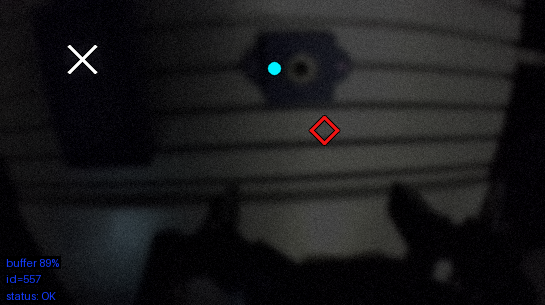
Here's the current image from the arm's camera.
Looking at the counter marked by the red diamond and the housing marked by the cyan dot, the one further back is the counter.
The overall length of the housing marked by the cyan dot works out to 119 mm.
